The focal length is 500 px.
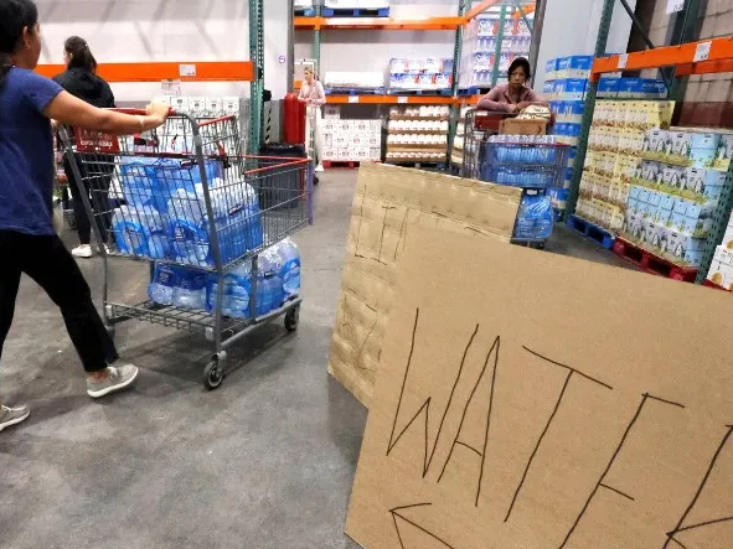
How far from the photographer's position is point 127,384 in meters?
2.45

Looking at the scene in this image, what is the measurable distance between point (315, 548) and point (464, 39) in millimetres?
9472

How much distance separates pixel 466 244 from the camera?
1.30m

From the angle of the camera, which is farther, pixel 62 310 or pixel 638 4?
pixel 638 4

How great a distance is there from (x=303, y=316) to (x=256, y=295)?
2.16ft

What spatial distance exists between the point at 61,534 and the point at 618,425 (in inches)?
68.1

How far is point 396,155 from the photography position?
943 cm

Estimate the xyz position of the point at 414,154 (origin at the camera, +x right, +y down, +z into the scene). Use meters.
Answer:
(0.90, -2.26, 9.41)

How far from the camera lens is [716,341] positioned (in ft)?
3.13

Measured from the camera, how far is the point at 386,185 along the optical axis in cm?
211

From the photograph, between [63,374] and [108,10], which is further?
[108,10]

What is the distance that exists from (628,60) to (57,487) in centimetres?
535

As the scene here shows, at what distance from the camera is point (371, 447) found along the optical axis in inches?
59.5

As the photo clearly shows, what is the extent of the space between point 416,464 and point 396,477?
0.30 ft

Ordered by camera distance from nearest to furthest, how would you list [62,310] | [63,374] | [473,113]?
[62,310] → [63,374] → [473,113]

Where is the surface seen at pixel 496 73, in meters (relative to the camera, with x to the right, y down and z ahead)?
(2.22, -3.43, 8.61)

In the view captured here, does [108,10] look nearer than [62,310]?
No

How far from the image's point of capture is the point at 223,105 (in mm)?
6689

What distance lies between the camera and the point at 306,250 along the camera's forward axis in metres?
4.69

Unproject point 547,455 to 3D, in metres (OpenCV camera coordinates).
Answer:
(0.41, 0.41, 1.15)

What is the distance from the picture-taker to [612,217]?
5.13 metres

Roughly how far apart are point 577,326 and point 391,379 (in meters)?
0.56

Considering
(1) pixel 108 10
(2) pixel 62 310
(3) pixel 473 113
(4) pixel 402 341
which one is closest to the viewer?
(4) pixel 402 341
